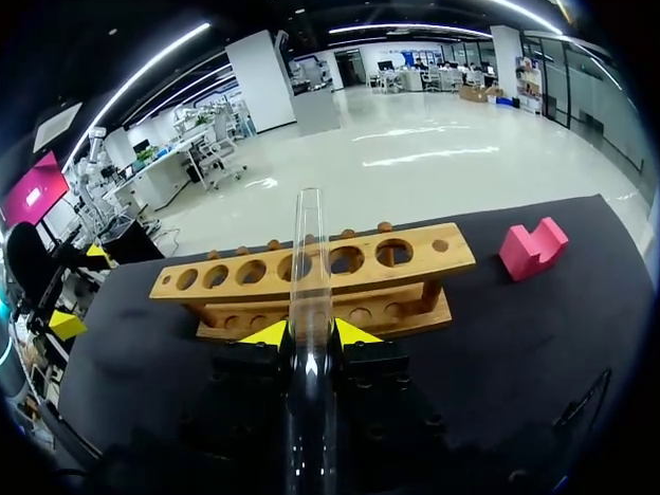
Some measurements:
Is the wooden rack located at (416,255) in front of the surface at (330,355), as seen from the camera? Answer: No
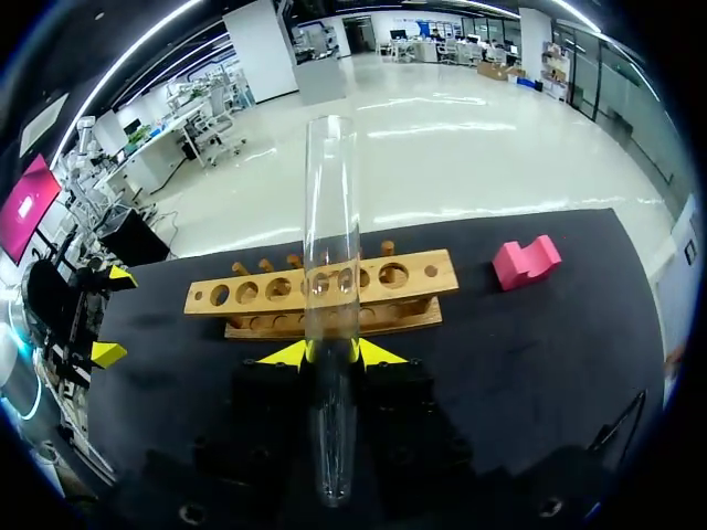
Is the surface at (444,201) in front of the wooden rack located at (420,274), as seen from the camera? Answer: No
